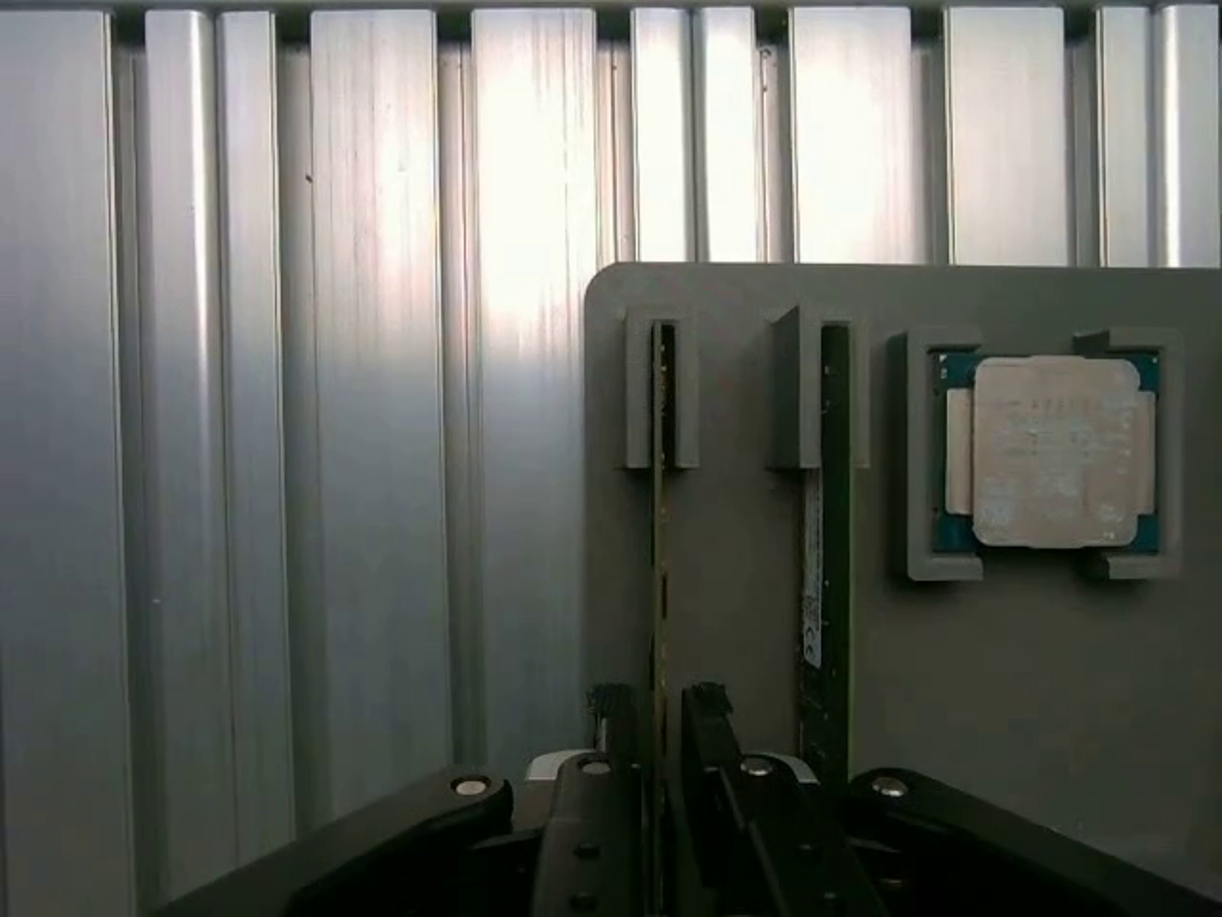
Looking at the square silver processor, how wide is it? 4.8 centimetres.
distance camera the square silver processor 16.8 centimetres.
